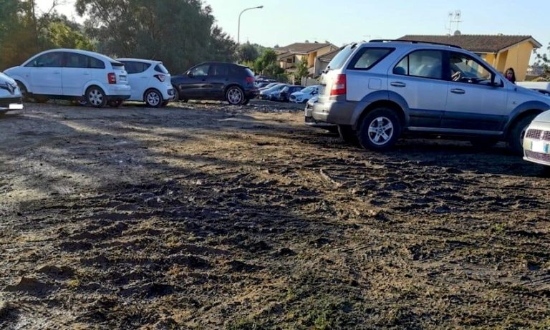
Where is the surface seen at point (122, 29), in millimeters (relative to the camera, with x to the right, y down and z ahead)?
(-12724, -11264, 36906)

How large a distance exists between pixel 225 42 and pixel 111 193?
4001cm

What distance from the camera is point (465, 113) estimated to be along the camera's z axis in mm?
7914

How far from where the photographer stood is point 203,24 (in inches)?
1521

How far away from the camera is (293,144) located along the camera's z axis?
8.29 meters

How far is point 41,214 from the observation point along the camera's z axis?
13.6 feet

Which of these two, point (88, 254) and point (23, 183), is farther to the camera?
point (23, 183)

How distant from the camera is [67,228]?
12.5 feet

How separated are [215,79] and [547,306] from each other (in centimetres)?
1611

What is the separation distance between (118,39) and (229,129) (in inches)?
1217

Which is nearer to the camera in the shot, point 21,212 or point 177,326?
point 177,326

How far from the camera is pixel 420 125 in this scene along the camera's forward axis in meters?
7.87

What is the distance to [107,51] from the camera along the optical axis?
37.1 metres

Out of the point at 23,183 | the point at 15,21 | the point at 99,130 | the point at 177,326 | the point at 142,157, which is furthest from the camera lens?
the point at 15,21

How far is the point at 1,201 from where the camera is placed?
14.7 ft

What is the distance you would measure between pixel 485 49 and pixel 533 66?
4.75 m

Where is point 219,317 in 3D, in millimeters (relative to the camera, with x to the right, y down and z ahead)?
(-329, 906, 2633)

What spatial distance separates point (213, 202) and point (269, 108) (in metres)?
13.5

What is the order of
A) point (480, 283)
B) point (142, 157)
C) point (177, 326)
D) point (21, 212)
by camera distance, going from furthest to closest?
point (142, 157)
point (21, 212)
point (480, 283)
point (177, 326)

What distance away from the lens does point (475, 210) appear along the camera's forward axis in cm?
476

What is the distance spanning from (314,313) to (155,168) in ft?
12.9

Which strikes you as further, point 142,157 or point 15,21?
point 15,21

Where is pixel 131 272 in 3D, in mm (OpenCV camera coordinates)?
(-1008, 754, 3113)
